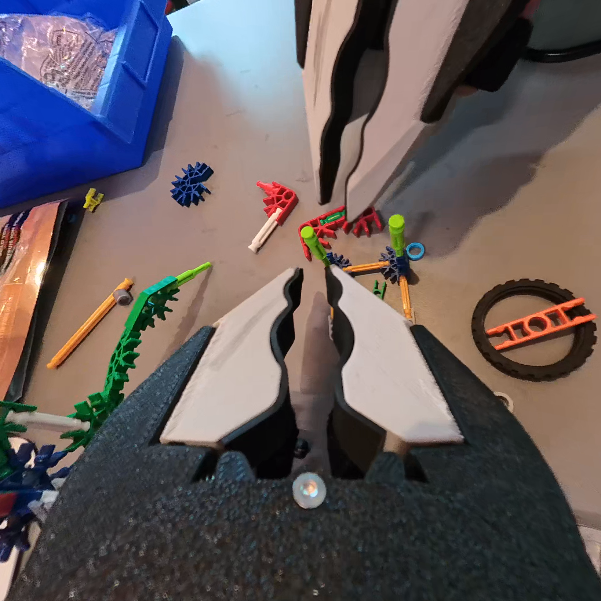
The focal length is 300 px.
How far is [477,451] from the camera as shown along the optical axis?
5.9cm

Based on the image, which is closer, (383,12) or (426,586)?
(426,586)

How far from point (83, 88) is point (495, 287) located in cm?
36.4

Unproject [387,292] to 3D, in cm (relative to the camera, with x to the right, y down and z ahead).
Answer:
(4.8, -0.4, 15.8)

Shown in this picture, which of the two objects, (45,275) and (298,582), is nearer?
(298,582)

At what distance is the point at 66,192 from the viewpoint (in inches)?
12.10

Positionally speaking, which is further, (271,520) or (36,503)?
(36,503)

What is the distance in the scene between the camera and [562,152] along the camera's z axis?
0.147 m

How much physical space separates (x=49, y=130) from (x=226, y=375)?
0.889 feet

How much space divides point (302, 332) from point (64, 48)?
0.351 m

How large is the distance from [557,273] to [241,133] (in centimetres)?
23.3

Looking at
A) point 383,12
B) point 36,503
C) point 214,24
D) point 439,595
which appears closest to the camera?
point 439,595

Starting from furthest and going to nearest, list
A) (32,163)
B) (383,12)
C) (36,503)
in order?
(32,163) > (383,12) > (36,503)

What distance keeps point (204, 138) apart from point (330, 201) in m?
0.141

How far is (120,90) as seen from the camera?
0.783ft

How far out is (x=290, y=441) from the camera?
0.494 feet

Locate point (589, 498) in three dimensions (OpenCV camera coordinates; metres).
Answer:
(0.109, 0.074, 0.105)

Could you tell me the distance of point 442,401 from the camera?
0.069 m

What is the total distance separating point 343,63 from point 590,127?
5.25 inches

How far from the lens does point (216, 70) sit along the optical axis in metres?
0.282

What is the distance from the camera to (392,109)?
0.118 metres

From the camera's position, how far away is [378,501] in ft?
0.160

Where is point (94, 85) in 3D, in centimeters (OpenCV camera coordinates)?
(-18.2, -19.2, 27.5)
